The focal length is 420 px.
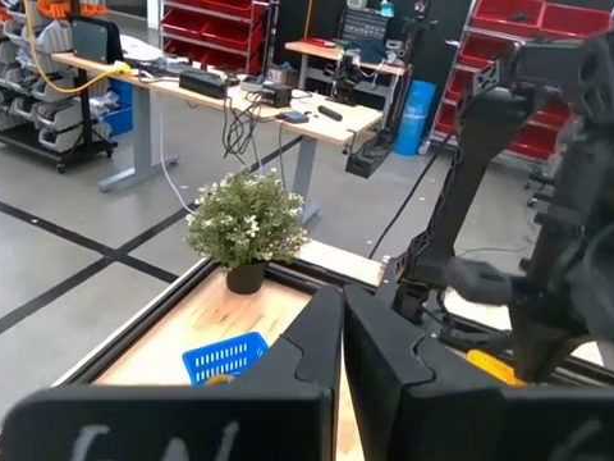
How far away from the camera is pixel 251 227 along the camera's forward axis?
0.632 meters

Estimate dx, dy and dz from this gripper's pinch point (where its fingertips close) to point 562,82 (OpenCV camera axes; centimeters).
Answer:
(20.2, -14.2, 23.2)

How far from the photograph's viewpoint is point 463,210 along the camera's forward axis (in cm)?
60.2

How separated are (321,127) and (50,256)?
152.6cm

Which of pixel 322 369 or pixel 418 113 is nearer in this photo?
pixel 322 369

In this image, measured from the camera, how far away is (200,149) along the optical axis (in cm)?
364.2

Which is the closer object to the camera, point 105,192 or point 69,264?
point 69,264

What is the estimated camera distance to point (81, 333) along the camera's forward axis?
5.600 ft

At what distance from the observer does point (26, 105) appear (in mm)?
2809

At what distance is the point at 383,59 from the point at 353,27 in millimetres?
613

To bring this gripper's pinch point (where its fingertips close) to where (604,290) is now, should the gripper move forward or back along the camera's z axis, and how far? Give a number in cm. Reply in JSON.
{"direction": "forward", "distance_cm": 17.0}

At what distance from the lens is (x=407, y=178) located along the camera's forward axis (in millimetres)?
3841

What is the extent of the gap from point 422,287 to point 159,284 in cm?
164.4

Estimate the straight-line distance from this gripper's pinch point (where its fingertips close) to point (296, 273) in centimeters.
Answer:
70.5

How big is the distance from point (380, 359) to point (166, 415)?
0.046 metres

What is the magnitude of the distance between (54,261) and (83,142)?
1.315 metres

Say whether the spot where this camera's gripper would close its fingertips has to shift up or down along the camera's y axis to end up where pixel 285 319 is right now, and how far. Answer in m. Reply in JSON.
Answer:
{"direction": "down", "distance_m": 0.134}

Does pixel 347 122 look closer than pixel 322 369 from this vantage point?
No

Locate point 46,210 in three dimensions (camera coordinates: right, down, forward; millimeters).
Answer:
(-1558, -119, 2455)

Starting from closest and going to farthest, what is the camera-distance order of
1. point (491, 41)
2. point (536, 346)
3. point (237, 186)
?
1. point (536, 346)
2. point (237, 186)
3. point (491, 41)

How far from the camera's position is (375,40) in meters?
4.803

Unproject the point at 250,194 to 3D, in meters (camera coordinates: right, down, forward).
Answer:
(-0.089, -0.057, 0.652)

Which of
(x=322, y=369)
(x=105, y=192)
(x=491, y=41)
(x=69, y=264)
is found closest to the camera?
(x=322, y=369)

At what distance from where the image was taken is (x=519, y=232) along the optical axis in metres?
3.208

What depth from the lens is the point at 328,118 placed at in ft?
7.079

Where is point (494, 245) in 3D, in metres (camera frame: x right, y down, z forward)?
(1.340, 0.105, 2.953)

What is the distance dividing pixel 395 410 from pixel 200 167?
344.2cm
